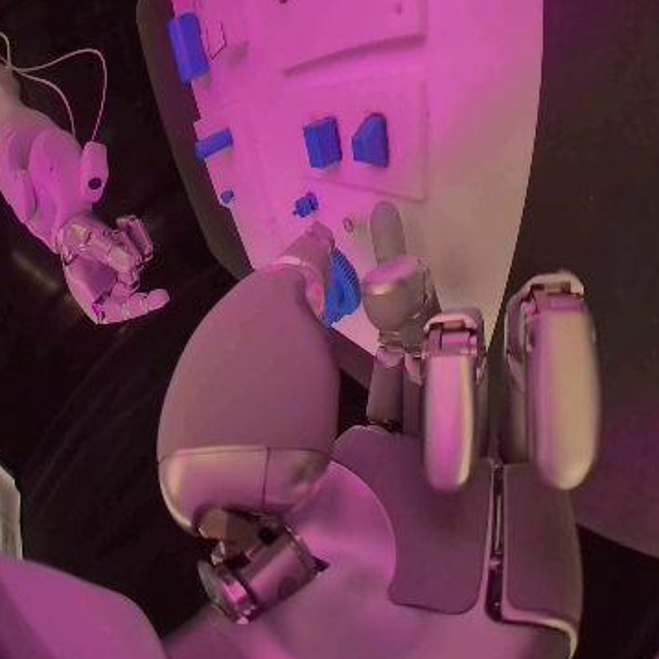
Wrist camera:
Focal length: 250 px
**Estimate the distance between the camera and the spot at pixel <490, 63>. Use inches. Digits only.**
2.5

**Can you estimate how far the spot at pixel <288, 39> is from the spot at pixel <490, 63>, in inches? Digits only.**
5.0

**So which is further, the spot at pixel <532, 54> or the spot at pixel <358, 126>?**
spot at pixel <358, 126>

**What's the depth of the spot at pixel <335, 304> in this frame, in inches? Digits only.**
10.0

**Let me know the depth of the spot at pixel <288, 39>. Use inches. Digits only.**
4.6

**How far away does the spot at pixel <324, 138> sit from the point where this was shot, in inches? Digits only.**
5.1

**Between the spot at pixel <335, 304> and the spot at pixel <358, 126>, how far is it, in inches? Digits only.**
6.0

**What distance is the spot at pixel <278, 104> from the camera at, in inches? Digits only.**
6.4

